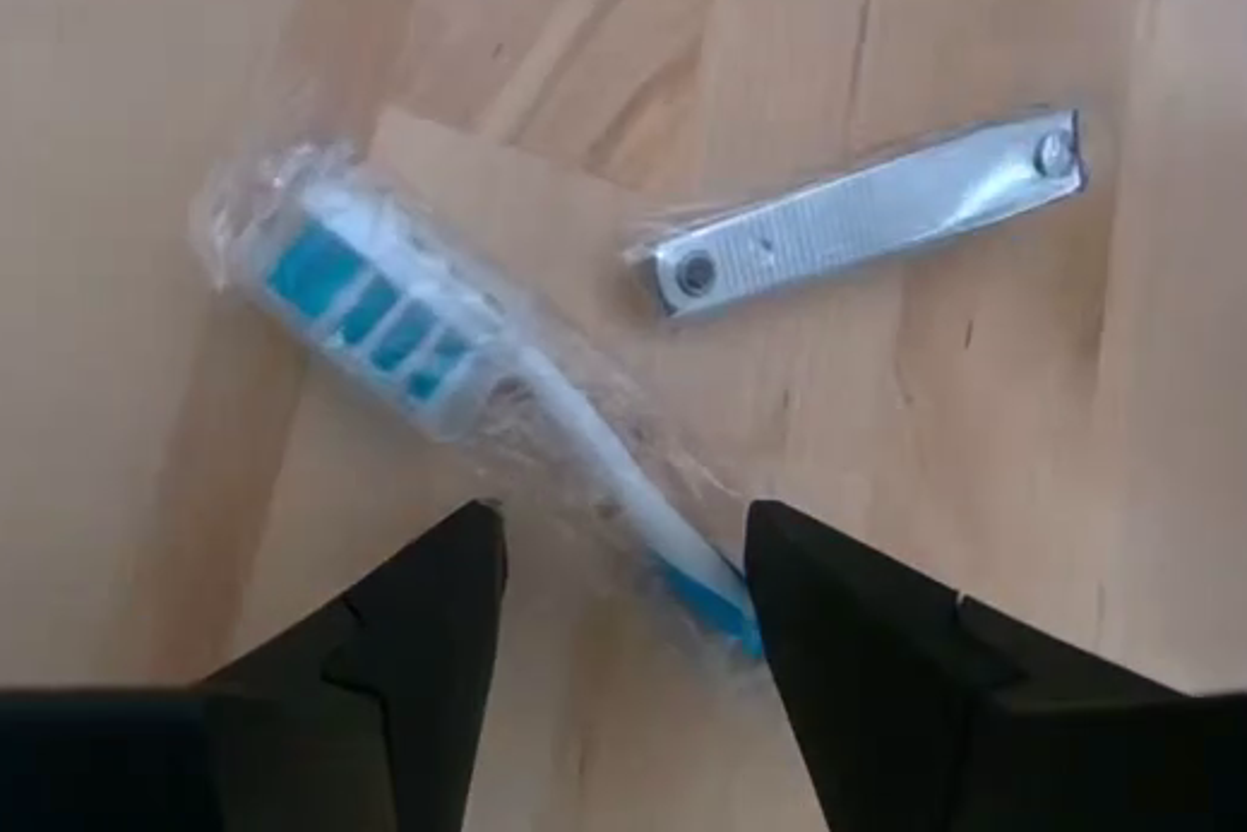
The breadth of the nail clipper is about 1.4 centimetres.
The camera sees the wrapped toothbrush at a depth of 10.1 centimetres.
